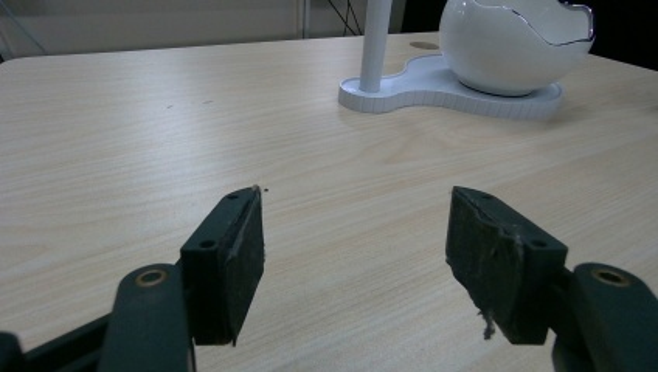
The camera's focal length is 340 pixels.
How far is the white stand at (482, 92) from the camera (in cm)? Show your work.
True size ≈ 19.4 cm
Edge pixels: (363, 52), (549, 116)
Size in pixels = √((549 − 363)² + (116 − 52)²) = 197 px
Distance = focal length × true size / size in pixels = 340 × 19.4 / 197 = 33.5 cm
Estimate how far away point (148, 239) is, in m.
0.170
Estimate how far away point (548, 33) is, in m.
0.347
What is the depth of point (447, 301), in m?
0.151
